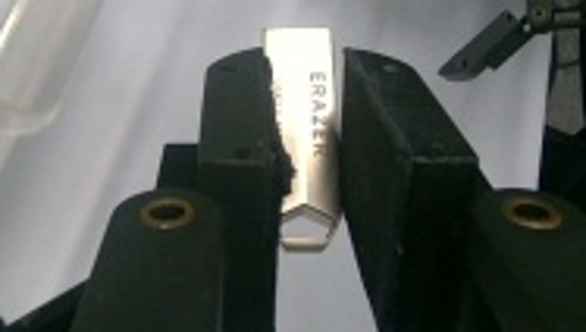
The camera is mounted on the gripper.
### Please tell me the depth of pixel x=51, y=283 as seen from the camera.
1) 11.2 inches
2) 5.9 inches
1

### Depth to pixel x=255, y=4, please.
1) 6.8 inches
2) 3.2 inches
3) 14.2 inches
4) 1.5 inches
3

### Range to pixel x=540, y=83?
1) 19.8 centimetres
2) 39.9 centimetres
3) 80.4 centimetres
2

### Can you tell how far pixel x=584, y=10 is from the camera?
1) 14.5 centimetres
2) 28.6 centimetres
2

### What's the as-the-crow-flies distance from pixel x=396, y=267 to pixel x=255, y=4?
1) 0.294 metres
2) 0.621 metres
1

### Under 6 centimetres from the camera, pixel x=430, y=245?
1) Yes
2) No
2

